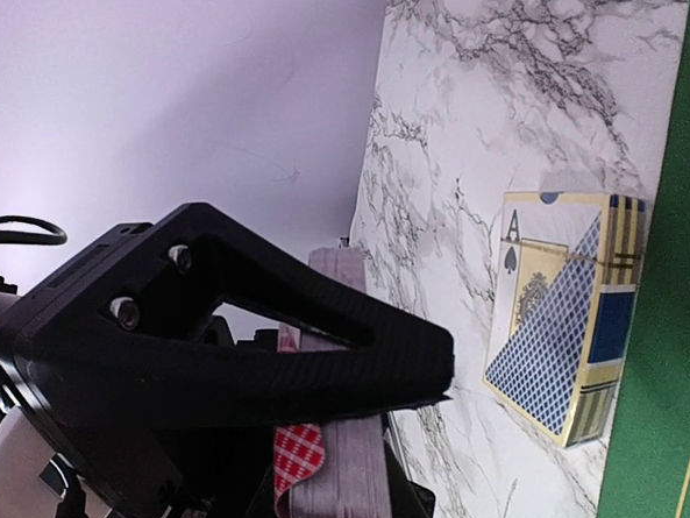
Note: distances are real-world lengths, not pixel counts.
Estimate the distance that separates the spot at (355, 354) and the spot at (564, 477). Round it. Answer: Approximately 5 inches.
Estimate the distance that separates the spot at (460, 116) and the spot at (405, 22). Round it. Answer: Approximately 6 inches.
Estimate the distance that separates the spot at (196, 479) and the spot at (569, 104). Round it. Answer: Approximately 8 inches.
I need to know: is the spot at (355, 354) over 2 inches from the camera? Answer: Yes.
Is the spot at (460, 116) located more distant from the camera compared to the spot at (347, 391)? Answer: Yes.
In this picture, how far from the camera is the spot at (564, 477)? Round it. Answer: Estimated at 5 inches.
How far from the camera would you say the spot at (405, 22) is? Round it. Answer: 13 inches, roughly.
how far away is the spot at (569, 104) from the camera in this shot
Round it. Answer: Depth: 6 inches.
